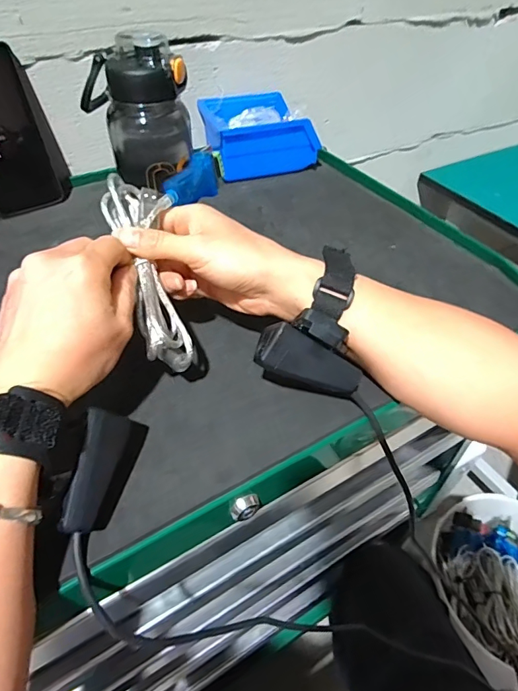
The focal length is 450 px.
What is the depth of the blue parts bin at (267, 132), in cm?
59.4
